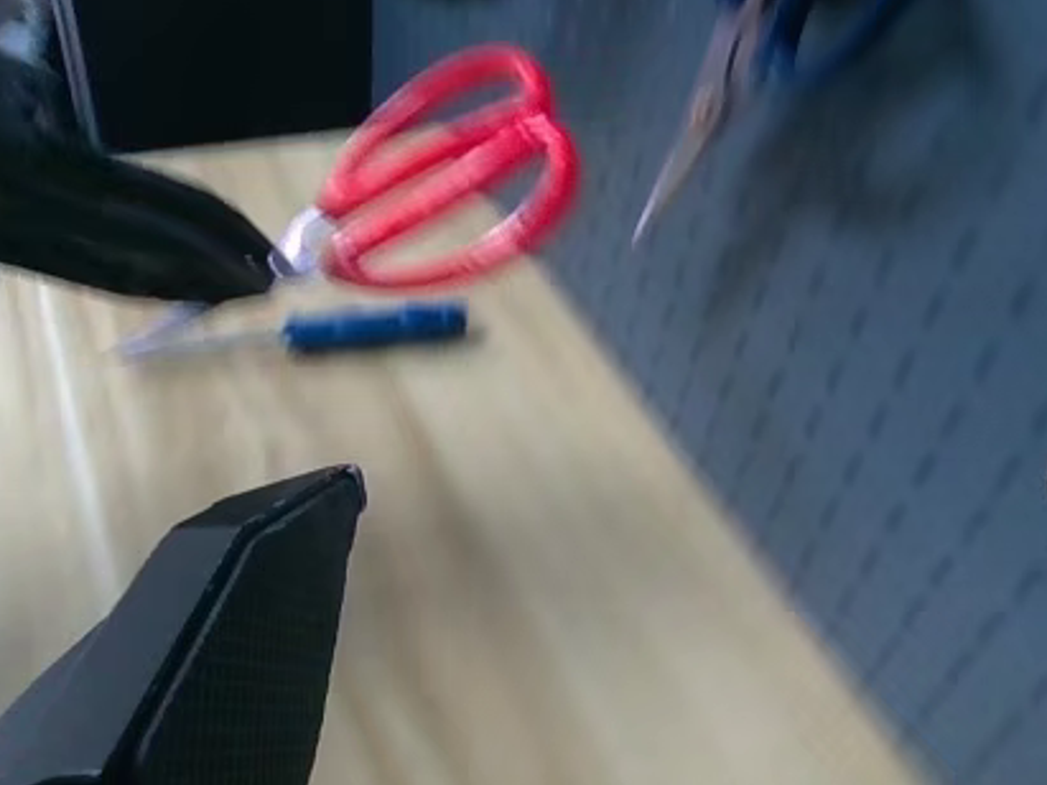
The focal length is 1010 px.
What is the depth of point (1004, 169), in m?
0.270
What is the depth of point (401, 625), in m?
0.379
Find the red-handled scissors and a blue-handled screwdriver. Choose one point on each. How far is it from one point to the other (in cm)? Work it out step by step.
Red-handled scissors: pixel (380, 197), depth ≈ 30.3 cm
Blue-handled screwdriver: pixel (424, 319), depth ≈ 49.5 cm
Offset in the image plane ≈ 3.1 cm
Depth offset = 49.5 − 30.3 = 19.2 cm
Straight-line distance = √(offset in the image plane² + depth offset²) = √(3.1² + 19.2²) = 19.4 cm
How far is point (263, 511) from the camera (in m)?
0.086
